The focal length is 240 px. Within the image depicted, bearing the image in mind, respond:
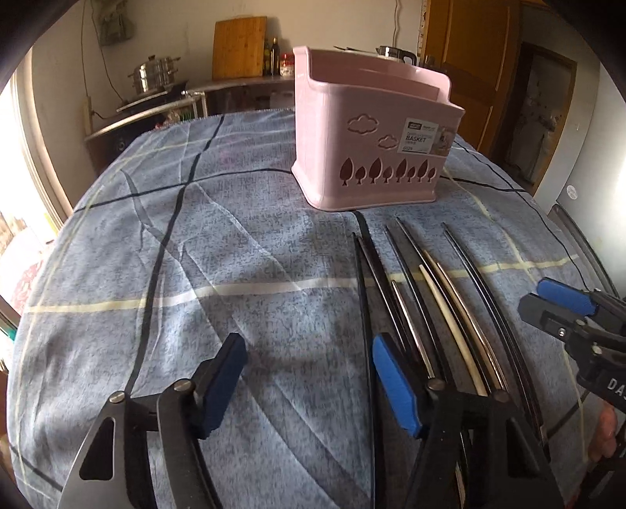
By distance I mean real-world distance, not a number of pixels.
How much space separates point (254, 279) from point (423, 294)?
113 mm

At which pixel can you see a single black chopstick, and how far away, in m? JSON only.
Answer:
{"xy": [366, 333], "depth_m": 0.133}

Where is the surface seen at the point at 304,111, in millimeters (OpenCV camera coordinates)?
(-5, -140, 173)

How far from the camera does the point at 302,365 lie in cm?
12.0

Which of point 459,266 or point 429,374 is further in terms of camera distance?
point 459,266

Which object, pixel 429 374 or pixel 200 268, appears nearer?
pixel 429 374

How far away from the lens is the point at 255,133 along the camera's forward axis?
1.065ft

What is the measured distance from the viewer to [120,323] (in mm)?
125

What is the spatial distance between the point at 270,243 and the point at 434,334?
0.418 ft

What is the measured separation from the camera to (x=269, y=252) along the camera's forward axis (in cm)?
16.6

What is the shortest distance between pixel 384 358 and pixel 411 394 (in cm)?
3.1

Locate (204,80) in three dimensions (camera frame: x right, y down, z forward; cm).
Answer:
(-64.9, -119.3, 100.9)

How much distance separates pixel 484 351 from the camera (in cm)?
12.4

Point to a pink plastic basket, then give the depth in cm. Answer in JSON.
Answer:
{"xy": [372, 132], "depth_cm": 15.8}

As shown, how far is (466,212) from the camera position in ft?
0.718

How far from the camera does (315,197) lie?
0.206 metres

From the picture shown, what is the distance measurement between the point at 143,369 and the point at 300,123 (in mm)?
232

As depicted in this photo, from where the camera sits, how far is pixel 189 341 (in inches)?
4.84

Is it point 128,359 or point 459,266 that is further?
point 459,266

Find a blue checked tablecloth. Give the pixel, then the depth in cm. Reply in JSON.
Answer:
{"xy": [234, 255], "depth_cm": 16.4}
